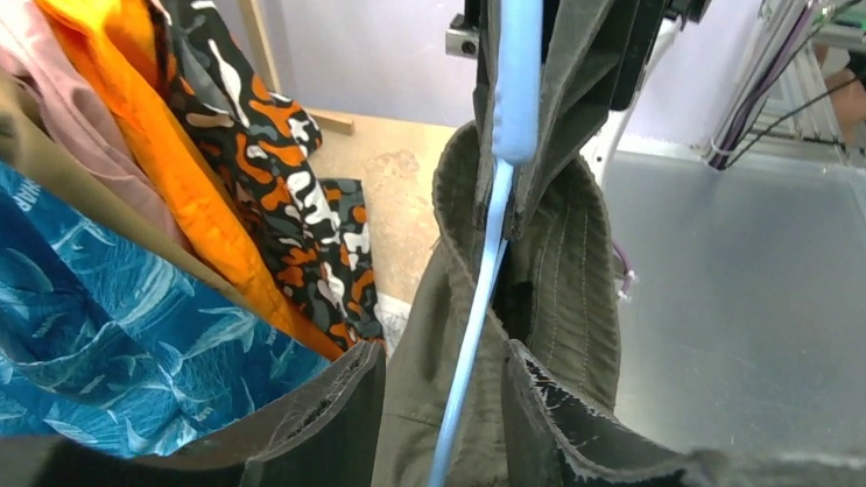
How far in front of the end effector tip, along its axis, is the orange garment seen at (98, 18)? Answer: 233 mm
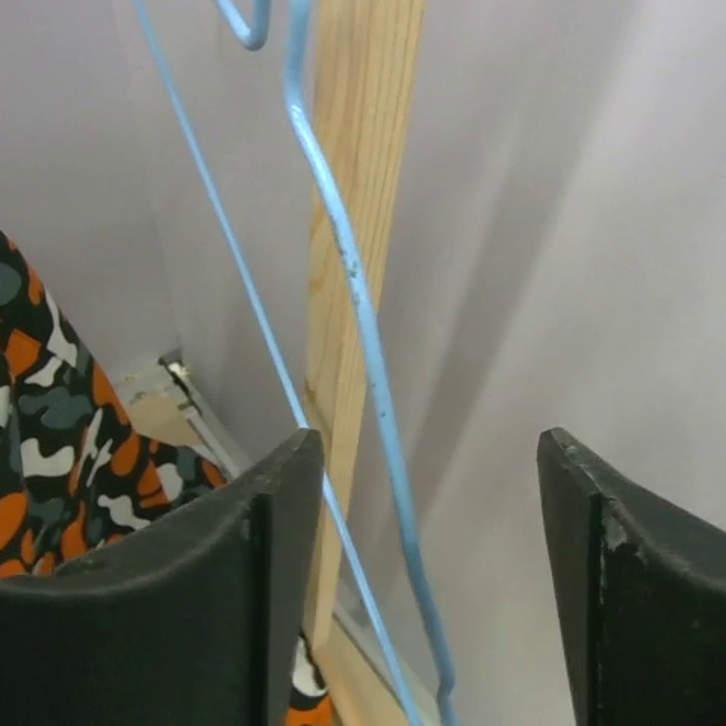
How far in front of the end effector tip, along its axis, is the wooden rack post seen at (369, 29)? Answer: 59 mm
